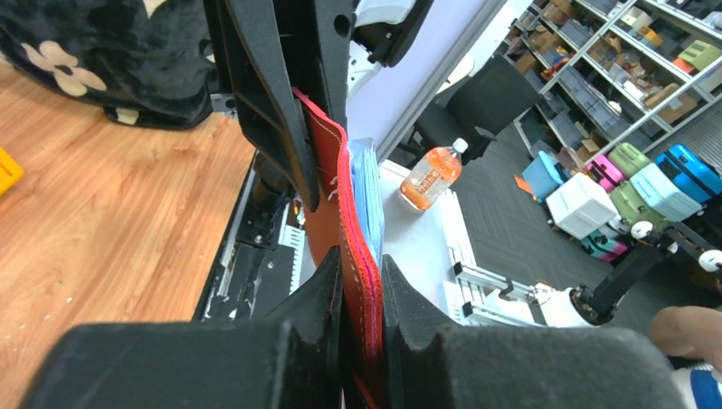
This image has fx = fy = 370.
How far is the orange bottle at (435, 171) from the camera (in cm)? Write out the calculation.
True span: about 20.6 cm
Edge pixels: (407, 202), (464, 141)
Span in pixels = sqrt((464 - 407)^2 + (202 - 141)^2) = 83 px
Distance from the camera = focal length * true span / span in pixels = 370 * 20.6 / 83 = 91.8 cm
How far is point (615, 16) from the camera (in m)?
4.40
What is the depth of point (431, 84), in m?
0.83
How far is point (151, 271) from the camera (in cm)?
50.4
